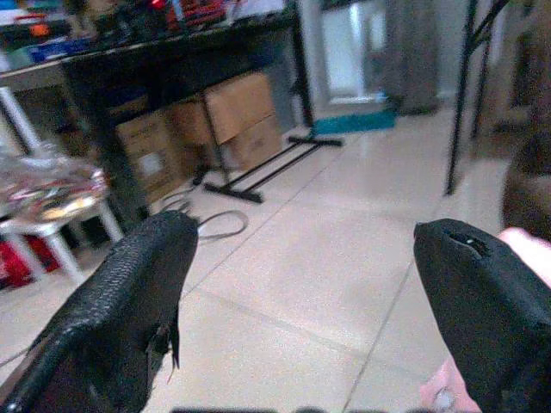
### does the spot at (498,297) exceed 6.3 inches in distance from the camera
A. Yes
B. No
B

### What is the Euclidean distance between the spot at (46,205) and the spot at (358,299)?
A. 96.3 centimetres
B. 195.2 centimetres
A

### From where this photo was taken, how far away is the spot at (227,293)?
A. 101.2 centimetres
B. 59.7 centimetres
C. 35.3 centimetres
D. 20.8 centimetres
A

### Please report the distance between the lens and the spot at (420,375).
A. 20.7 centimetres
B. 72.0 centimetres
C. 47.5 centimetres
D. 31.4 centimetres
B

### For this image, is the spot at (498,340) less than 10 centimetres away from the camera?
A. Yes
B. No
A

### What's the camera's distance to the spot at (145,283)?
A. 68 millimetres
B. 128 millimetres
A

